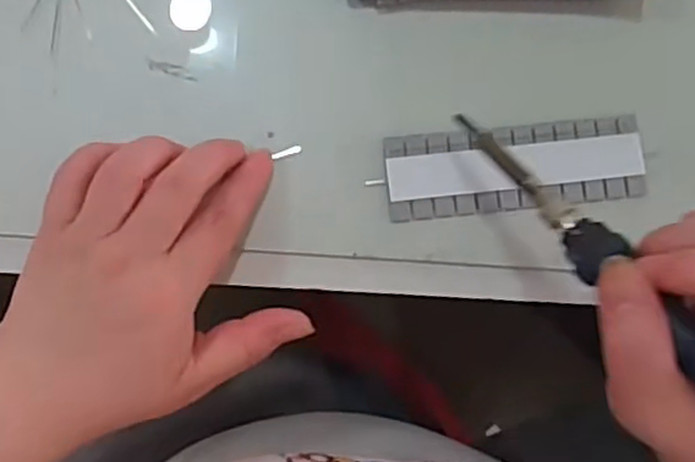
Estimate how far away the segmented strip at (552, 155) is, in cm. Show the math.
Opposite edges: (384, 180), (643, 152)
Physical size ~ 12.5 cm
Size in the image = sqrt((643 - 384)**2 + (180 - 152)**2) = 261 px
Focal length ~ 740 px
Depth = focal length * physical size / size in the image = 740 * 12.5 / 261 = 35.4 cm
